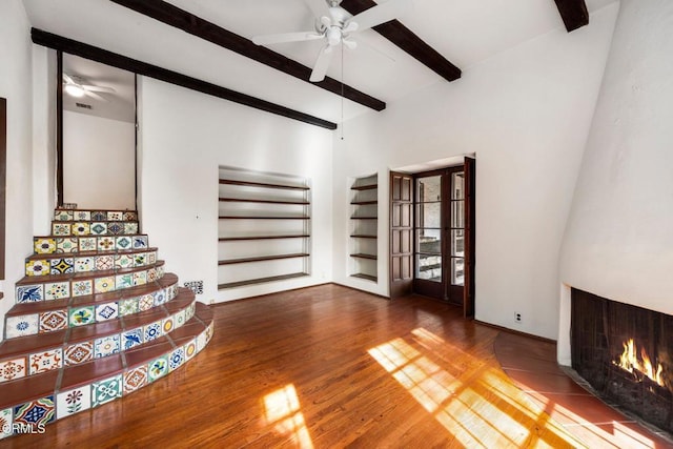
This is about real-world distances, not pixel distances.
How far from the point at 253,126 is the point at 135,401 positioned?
149 inches

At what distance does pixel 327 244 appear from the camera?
214 inches

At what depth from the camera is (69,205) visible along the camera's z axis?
4.46m

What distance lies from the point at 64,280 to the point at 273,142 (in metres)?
3.23

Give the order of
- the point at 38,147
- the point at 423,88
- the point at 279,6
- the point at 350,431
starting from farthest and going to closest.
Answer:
the point at 423,88 > the point at 38,147 > the point at 279,6 > the point at 350,431

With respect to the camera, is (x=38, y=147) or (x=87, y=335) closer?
(x=87, y=335)

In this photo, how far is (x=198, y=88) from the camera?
374 centimetres

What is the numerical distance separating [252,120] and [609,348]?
191 inches

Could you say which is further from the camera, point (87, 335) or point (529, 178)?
point (529, 178)

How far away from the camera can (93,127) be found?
5.15 m

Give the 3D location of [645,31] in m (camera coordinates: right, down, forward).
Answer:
(2.07, -1.30, 1.84)

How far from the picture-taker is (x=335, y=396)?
6.44 ft

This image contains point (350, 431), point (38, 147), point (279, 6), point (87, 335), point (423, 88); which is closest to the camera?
point (350, 431)

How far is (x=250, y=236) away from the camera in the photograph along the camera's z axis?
4.74m

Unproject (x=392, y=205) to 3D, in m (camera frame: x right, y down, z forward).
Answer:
(0.90, -0.30, 4.41)

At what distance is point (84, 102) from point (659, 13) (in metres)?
6.98

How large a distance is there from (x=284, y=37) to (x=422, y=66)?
6.47ft

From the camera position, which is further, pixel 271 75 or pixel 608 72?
pixel 271 75

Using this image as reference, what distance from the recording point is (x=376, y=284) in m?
4.63

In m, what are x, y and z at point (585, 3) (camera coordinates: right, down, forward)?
(2.22, -1.97, 2.45)

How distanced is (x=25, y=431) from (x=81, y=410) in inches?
9.3

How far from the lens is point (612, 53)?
7.04ft

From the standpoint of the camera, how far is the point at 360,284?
493 centimetres
